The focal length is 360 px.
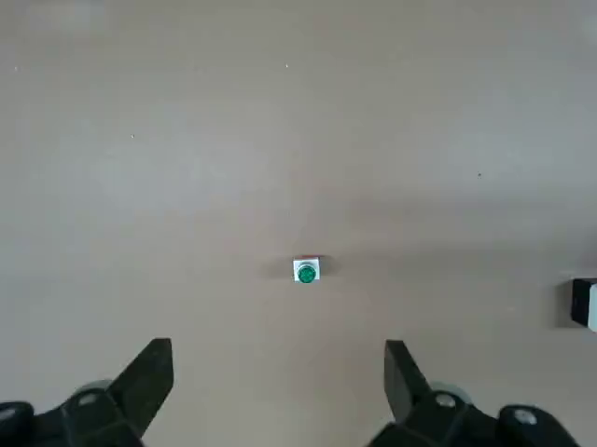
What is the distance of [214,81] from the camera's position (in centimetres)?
53.4

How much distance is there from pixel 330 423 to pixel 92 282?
44.8 cm

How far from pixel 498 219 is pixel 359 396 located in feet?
1.177

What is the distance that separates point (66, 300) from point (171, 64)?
1.328 feet

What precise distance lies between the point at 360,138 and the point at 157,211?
0.330 m

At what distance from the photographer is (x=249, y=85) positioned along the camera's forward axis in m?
0.534

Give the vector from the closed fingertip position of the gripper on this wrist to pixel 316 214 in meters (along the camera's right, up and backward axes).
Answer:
(0.034, 0.072, -0.401)

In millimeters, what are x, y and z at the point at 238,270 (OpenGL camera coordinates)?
(-97, -66, -568)

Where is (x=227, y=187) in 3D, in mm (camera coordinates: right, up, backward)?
(-111, 63, -553)

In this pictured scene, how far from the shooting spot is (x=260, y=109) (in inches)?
21.20

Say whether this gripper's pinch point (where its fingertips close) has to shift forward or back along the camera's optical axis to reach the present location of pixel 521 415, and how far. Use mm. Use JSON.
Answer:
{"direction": "back", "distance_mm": 68}

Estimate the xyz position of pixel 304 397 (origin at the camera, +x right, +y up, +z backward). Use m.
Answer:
(0.007, -0.277, -0.591)

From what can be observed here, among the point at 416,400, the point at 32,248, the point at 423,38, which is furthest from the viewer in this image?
the point at 32,248

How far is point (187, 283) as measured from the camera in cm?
57.1

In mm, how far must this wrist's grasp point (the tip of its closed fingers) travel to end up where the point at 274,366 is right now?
464

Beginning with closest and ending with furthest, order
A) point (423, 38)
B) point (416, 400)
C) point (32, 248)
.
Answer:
point (416, 400) < point (423, 38) < point (32, 248)

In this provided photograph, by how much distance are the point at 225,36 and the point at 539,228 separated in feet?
1.830

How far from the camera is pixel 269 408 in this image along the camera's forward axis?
59.3cm

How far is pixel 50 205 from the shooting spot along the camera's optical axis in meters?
0.558

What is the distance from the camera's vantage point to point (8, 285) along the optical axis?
22.55 inches

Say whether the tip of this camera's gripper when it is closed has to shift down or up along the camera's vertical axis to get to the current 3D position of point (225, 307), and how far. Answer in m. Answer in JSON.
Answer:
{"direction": "down", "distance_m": 0.075}

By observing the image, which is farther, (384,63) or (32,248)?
(32,248)

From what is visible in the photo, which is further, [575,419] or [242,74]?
[575,419]

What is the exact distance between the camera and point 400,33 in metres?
0.524

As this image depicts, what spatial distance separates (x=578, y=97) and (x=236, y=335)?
63.5 cm

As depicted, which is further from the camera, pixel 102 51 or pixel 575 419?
pixel 575 419

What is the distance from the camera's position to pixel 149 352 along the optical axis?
123mm
